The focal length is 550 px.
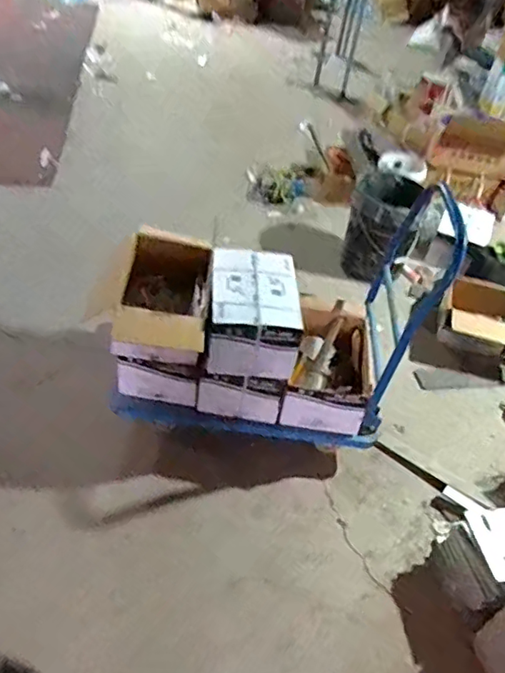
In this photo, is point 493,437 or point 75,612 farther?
point 493,437

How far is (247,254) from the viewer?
1692 millimetres

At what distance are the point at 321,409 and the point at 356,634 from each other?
2.073 ft

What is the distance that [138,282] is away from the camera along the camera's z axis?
1745 mm

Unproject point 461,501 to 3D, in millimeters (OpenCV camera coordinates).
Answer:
(639, 503, 1675)

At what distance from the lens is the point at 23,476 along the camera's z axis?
79.37 inches

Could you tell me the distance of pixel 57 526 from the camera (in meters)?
1.595

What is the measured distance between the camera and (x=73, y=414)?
2.038 meters

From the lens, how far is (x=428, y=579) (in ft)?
5.210

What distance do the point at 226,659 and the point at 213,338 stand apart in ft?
2.736

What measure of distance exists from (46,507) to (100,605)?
33.6cm

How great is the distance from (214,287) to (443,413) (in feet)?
3.516

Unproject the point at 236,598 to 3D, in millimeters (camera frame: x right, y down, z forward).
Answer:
(-43, 714, 1498)

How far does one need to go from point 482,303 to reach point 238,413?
4.528ft

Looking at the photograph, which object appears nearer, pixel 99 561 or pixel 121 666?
pixel 121 666

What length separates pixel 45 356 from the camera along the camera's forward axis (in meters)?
2.044

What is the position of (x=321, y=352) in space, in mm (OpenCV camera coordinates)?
(229, 54, 1846)

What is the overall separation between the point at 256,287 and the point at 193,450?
24.16 inches

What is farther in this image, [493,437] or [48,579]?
[493,437]

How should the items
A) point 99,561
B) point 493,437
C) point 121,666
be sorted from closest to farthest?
1. point 121,666
2. point 99,561
3. point 493,437

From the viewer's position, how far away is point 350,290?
2554mm

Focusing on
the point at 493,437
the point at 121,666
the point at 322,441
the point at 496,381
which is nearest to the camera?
the point at 121,666

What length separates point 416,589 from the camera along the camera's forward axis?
5.201 ft
